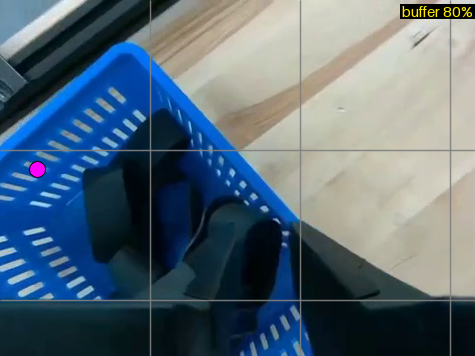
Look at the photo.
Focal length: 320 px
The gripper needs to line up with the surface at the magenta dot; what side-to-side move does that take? It comes to 0.104 m left.
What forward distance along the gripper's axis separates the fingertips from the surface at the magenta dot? Close to 0.044 m.
